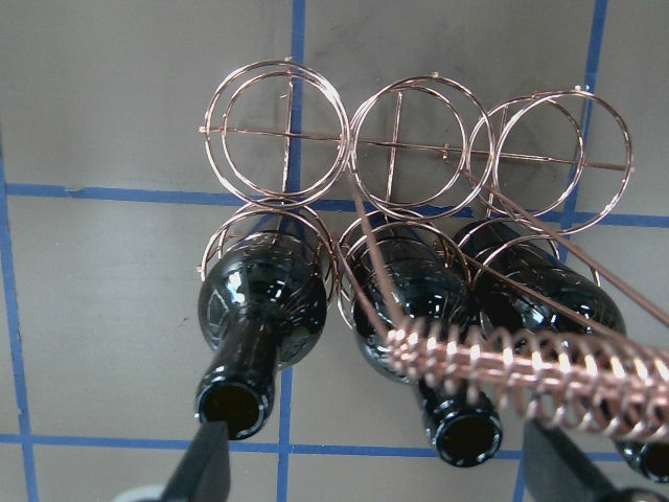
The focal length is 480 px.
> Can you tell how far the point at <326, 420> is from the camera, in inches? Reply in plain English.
Measured from the camera, the point at <326, 420> is 18in away.
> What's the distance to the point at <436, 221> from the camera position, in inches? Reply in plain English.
The camera sees the point at <436, 221> at a depth of 16in.
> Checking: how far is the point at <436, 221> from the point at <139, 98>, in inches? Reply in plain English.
The distance separating the point at <436, 221> and the point at <139, 98> is roughly 10in.
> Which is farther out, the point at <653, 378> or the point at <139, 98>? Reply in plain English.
As for the point at <653, 378> and the point at <139, 98>, the farther away is the point at <139, 98>.
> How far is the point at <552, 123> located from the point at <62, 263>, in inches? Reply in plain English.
The segment joining the point at <552, 123> and the point at <62, 263> has a length of 17in.
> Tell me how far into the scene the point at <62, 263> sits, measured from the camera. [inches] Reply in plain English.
The depth of the point at <62, 263> is 16in.
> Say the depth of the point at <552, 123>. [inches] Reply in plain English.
The camera is separated from the point at <552, 123> by 16in.
